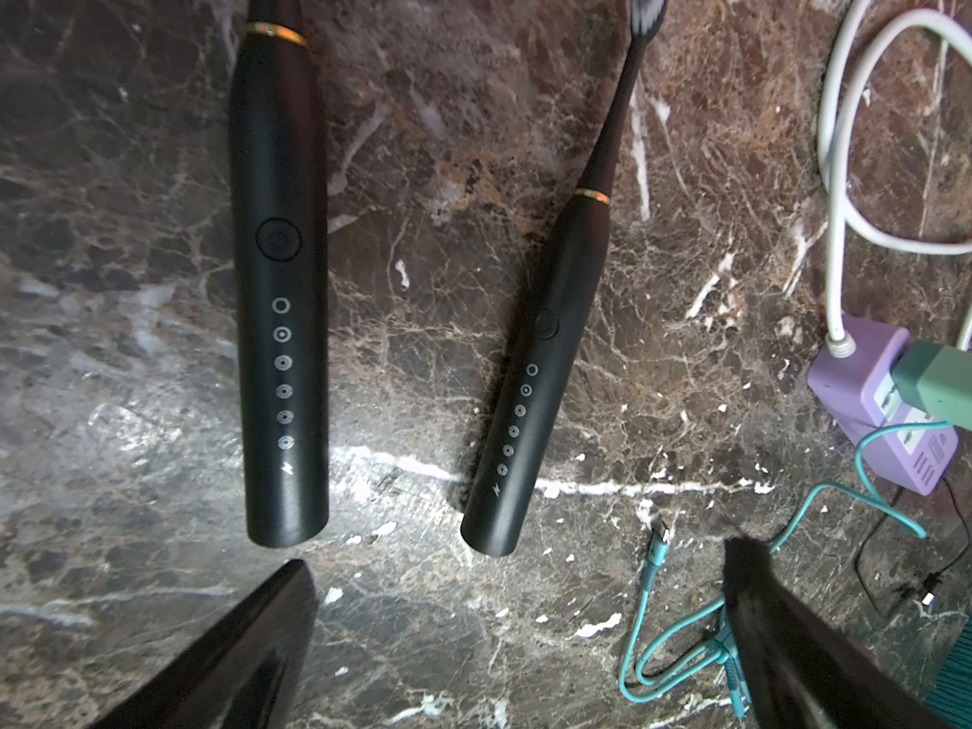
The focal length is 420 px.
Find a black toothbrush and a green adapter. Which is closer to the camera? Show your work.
Black toothbrush: at (546, 341), depth ≈ 15.6 cm
Green adapter: at (964, 388), depth ≈ 21.9 cm
Comparison: 15.6 < 21.9
Closer to the camera: black toothbrush
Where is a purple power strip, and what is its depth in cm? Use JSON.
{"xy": [851, 382], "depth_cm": 24.6}
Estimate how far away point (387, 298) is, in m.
0.149
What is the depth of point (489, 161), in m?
0.153
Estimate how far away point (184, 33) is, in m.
0.112
